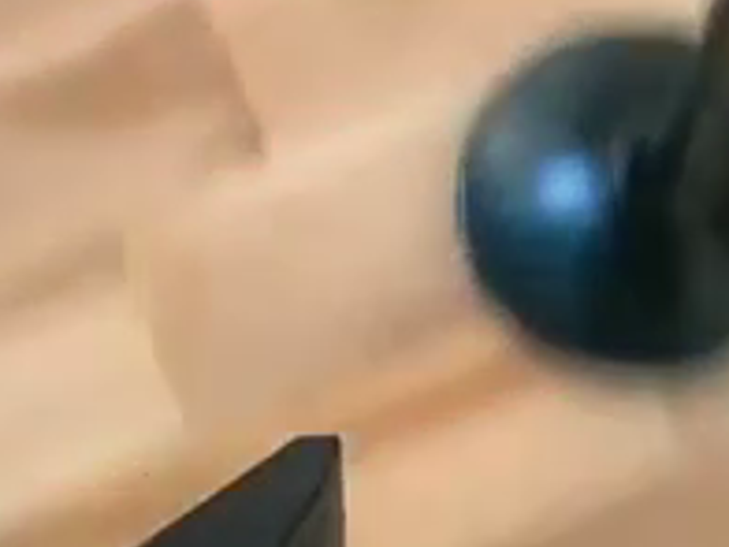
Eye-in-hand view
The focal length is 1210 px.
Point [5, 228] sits 25.3 cm from the camera.
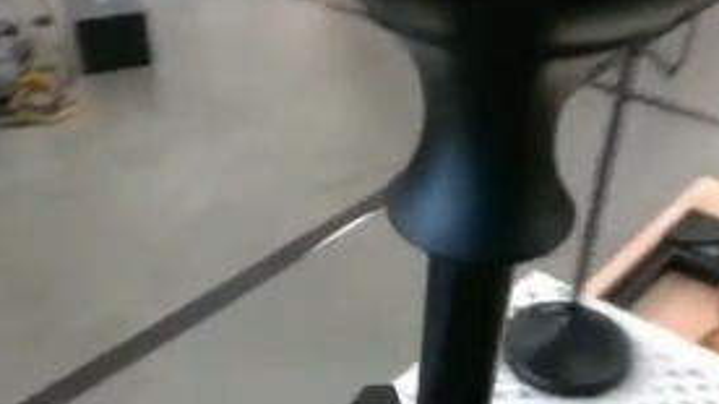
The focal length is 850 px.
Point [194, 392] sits 176.5 cm from the camera.
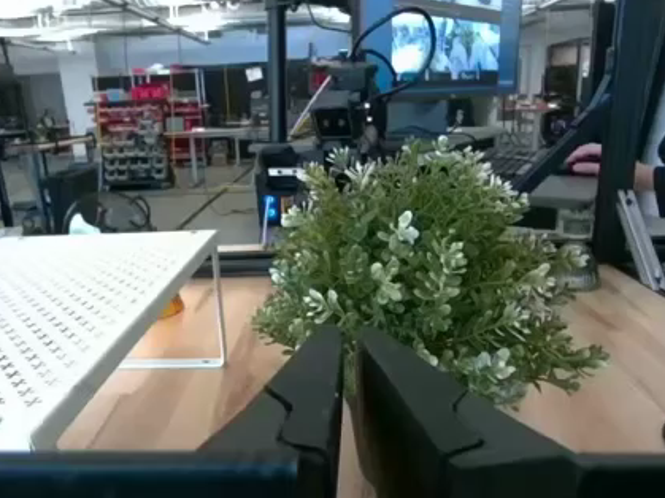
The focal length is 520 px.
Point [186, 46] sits 401.8 cm from the camera.
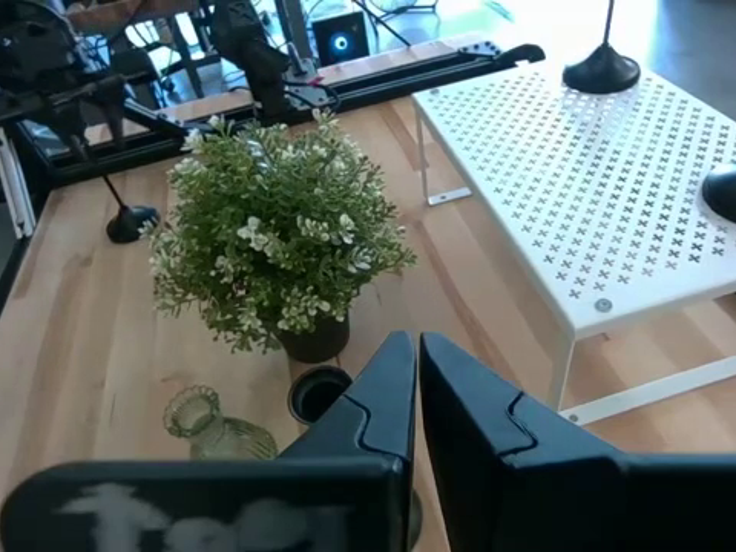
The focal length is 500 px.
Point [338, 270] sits 33.9 cm from the camera.
